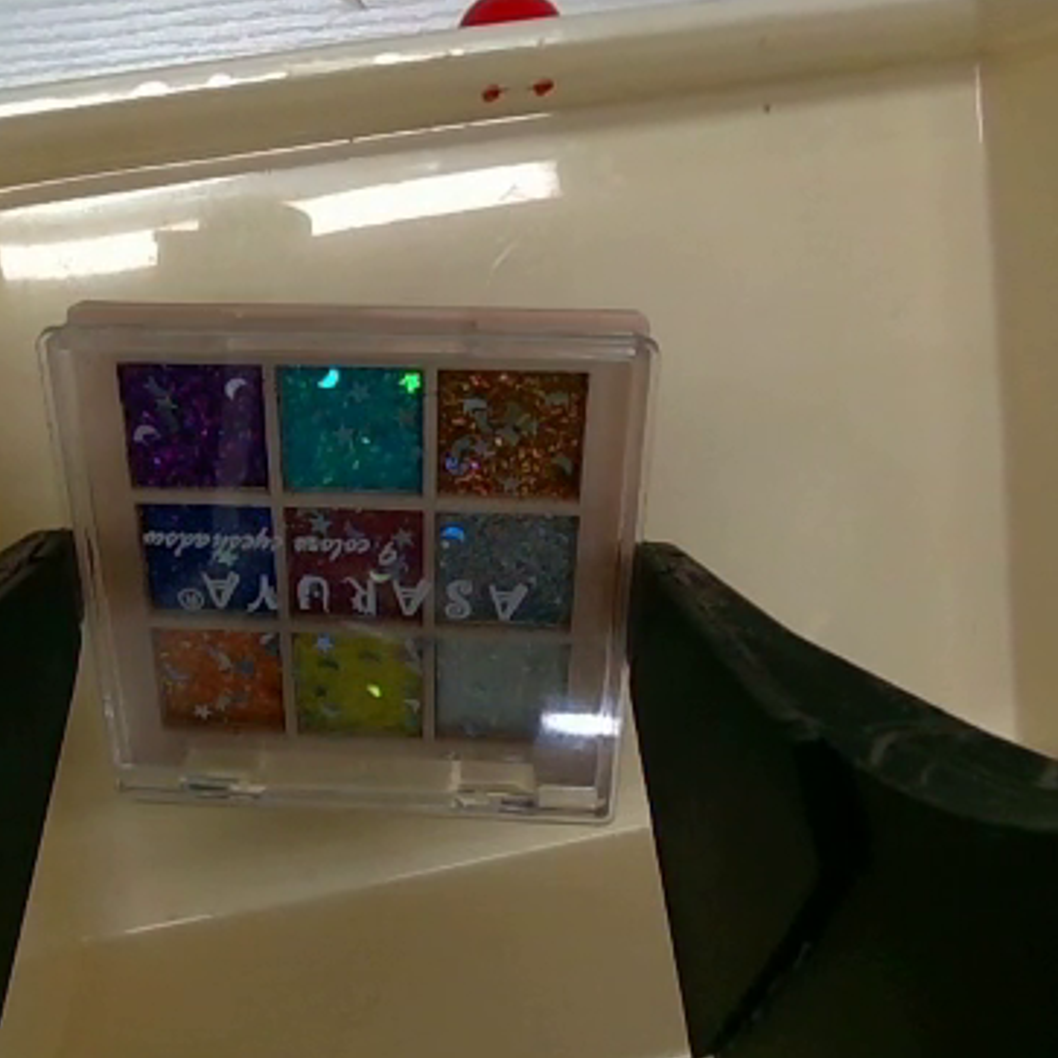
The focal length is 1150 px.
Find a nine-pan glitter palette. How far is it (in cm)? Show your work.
Pixel: (354, 523)
Opposite edges: (85, 556), (627, 566)
Size in the image = sqrt((627 - 85)^2 + (566 - 556)^2) = 542 px
Physical size: about 6.9 cm
Distance from the camera = focal length * physical size / size in the image = 1150 * 6.9 / 542 = 14.6 cm
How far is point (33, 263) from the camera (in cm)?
21.9
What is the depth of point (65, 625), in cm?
13.9
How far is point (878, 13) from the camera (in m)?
0.165
